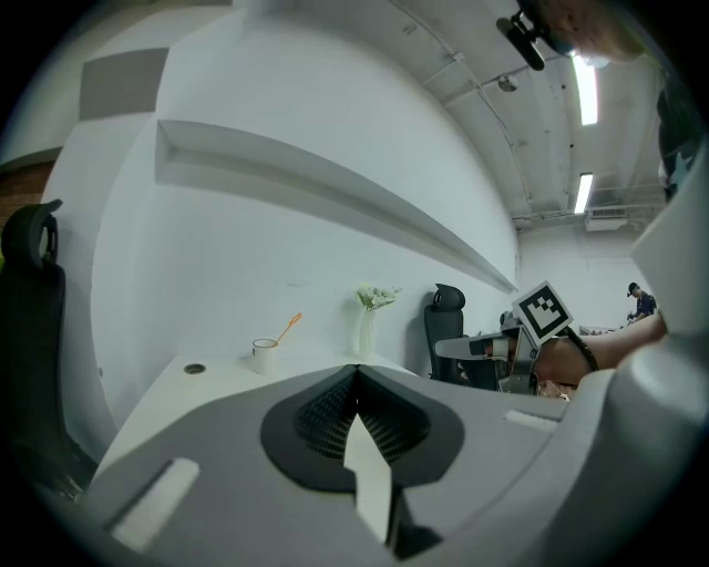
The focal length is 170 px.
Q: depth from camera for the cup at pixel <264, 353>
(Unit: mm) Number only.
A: 433
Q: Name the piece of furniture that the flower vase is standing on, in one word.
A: Table
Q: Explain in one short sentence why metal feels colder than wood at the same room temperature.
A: Metal conducts heat away from your skin faster than wood does.
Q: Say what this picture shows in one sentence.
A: A fisheye view over a gripper shows a white table against a white wall, holding a cup with an orange stick in it and a vase of white flowers, with black chairs and people nearby.
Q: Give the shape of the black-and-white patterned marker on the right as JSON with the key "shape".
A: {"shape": "square"}
